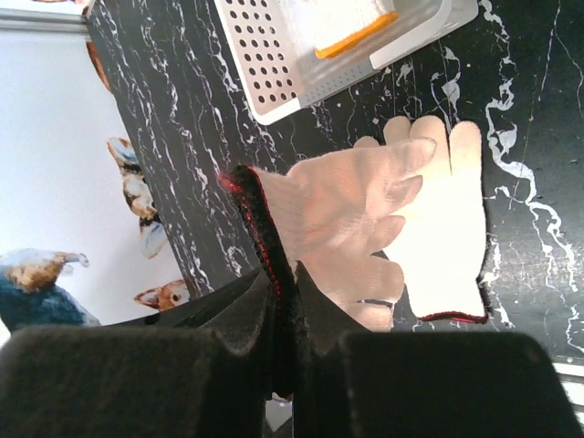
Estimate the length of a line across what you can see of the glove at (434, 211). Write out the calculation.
Actual size ~ 20.4 cm
Opposite edges: (433, 117), (436, 318)
Apparent size = sqrt((436 - 433)**2 + (318 - 117)**2) = 201 px
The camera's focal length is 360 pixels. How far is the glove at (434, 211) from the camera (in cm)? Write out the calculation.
Depth = focal length * actual size / apparent size = 360 * 20.4 / 201 = 36.5 cm
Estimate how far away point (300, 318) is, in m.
0.087
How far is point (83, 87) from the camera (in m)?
0.809
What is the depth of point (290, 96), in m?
0.400
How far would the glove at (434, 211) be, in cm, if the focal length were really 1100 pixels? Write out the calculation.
Depth = focal length * actual size / apparent size = 1100 * 20.4 / 201 = 111.6 cm
